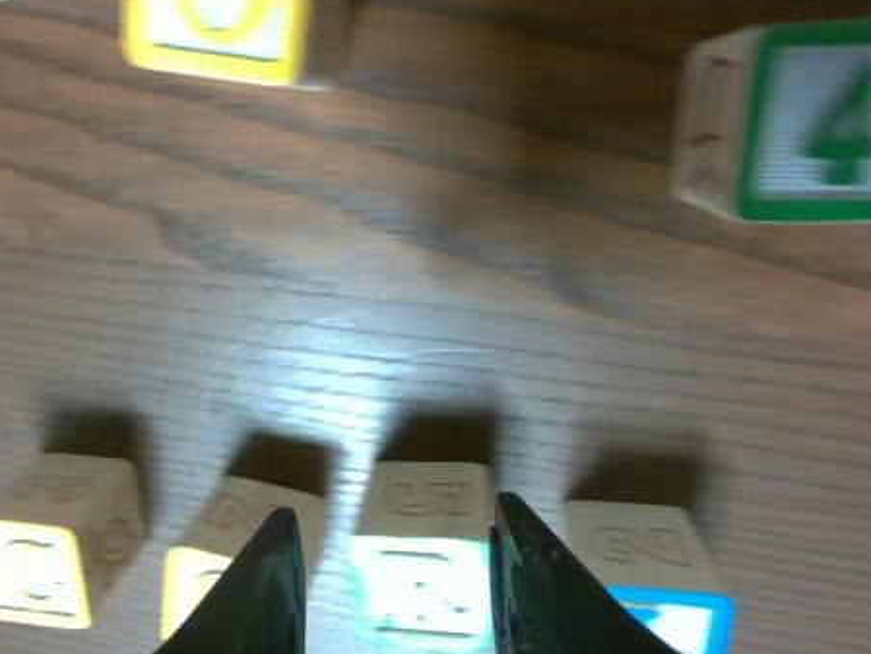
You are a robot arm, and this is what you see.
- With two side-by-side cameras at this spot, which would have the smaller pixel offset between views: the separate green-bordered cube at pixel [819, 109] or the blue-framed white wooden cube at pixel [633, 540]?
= the blue-framed white wooden cube
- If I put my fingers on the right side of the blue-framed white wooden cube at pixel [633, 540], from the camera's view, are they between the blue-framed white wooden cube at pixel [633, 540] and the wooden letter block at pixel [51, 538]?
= no
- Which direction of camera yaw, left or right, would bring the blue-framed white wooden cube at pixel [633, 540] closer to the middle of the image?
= right
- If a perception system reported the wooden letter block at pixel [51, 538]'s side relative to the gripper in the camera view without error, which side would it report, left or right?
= left
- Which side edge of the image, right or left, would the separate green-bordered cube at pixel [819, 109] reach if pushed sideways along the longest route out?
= left
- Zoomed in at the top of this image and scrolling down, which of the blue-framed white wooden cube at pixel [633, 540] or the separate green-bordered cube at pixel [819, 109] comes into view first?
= the separate green-bordered cube
